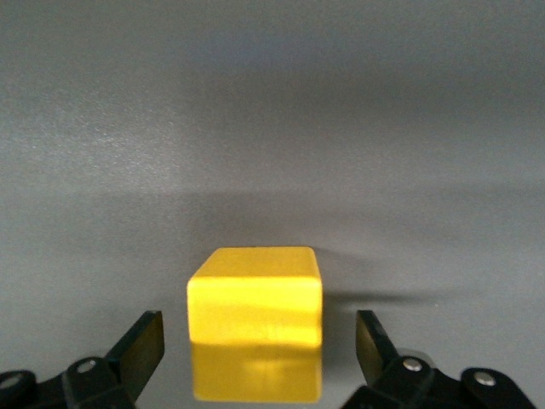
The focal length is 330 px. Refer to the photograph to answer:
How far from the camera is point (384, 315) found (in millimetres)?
166

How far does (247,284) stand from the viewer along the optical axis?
11.7 cm

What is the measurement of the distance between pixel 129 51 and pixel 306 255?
127 mm

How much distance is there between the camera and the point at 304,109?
15.6cm

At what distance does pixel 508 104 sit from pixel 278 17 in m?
0.114

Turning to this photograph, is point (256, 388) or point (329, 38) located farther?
point (329, 38)

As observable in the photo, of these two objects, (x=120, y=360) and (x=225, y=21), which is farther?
(x=225, y=21)

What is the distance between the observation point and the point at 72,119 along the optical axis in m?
0.160

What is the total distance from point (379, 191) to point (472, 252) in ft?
0.182

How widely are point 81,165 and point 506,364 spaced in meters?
0.237

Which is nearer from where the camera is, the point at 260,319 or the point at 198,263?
the point at 260,319

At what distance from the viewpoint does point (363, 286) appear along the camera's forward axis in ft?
0.539

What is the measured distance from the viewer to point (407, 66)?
0.152m

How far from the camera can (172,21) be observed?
0.502ft

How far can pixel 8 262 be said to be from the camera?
170 millimetres

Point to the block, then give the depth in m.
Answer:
(255,324), 0.117 m

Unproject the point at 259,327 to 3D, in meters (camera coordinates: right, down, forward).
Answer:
(-0.006, 0.044, 0.117)

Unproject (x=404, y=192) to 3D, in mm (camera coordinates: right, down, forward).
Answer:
(63, -6, 158)
